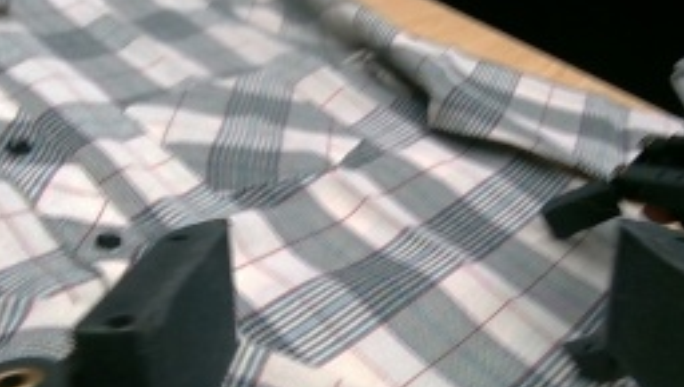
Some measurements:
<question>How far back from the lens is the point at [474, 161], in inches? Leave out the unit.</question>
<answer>14.3</answer>
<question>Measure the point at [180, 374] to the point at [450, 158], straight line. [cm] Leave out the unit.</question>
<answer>30.3</answer>
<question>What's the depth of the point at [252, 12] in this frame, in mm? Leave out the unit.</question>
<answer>487</answer>
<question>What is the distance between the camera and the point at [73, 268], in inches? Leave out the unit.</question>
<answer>9.7</answer>
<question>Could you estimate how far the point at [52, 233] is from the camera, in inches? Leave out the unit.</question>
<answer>10.4</answer>
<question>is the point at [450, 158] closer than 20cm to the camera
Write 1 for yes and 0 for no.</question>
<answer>0</answer>
